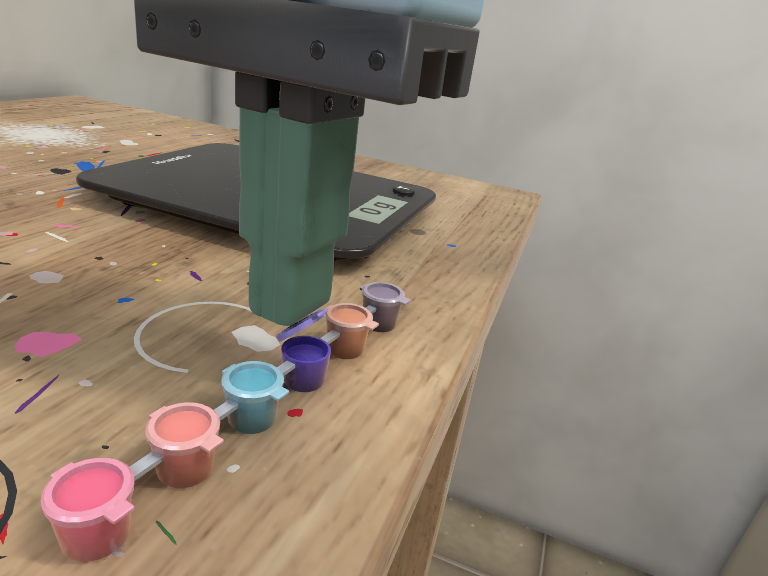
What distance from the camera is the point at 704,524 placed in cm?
95.5

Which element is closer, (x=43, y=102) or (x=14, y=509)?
(x=14, y=509)

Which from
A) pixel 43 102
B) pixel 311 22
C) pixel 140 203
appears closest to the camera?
pixel 311 22

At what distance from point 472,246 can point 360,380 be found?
0.622 ft

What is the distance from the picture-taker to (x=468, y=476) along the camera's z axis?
1.10 meters

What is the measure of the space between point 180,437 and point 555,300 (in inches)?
32.22

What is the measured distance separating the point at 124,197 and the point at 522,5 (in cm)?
64.6

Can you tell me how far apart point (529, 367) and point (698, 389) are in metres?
0.27

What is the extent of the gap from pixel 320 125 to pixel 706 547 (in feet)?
3.73

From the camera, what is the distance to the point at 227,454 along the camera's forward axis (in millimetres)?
177

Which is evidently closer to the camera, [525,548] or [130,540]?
[130,540]

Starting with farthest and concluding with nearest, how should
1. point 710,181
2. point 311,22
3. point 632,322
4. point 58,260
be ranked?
point 632,322, point 710,181, point 58,260, point 311,22

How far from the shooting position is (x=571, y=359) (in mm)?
927

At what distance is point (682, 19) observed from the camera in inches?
27.39

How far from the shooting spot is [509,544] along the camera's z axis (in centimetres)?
105.6

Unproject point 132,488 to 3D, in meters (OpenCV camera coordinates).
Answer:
(-0.066, 0.052, 0.139)

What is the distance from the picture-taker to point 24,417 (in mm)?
181

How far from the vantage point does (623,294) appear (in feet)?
2.80

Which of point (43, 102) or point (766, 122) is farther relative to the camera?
point (766, 122)

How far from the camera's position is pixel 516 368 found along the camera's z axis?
972 mm

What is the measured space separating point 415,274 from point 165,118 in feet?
1.55

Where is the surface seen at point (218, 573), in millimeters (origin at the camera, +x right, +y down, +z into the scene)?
(-43, 75, 140)

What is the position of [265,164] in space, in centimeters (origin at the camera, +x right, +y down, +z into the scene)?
(-3.8, -4.0, 17.2)
